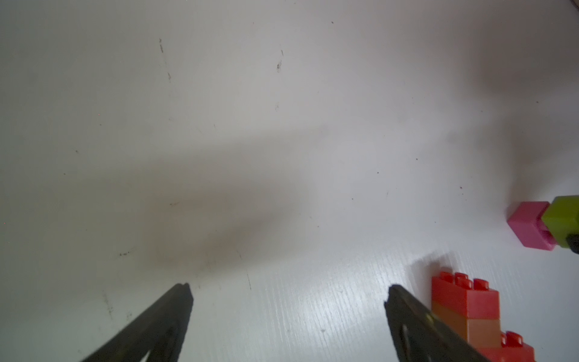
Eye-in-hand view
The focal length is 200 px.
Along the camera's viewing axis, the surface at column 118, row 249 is 0.14 meters out.
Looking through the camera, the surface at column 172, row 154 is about 0.16 meters away.
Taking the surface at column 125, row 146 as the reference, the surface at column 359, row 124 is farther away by 0.03 meters.
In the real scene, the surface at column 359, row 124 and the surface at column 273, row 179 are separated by 0.09 meters, point to point.
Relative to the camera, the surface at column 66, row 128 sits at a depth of 0.15 meters.
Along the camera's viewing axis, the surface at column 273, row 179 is 0.17 meters out.
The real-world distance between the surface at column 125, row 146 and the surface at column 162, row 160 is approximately 0.03 meters.
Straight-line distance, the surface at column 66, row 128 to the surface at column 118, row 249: 0.09 meters.
